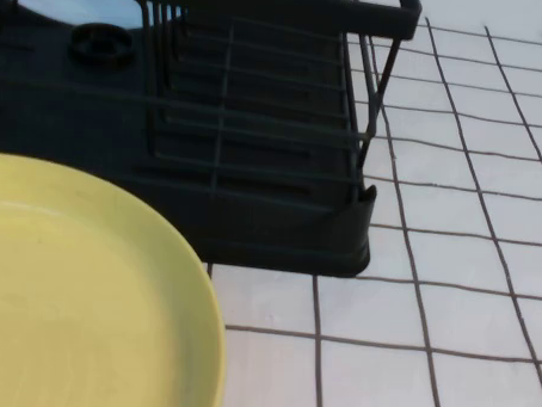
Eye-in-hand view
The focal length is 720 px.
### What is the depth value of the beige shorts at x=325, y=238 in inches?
I can't find the beige shorts in this picture.

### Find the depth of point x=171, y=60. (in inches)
17.3in

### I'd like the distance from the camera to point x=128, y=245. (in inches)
11.6in

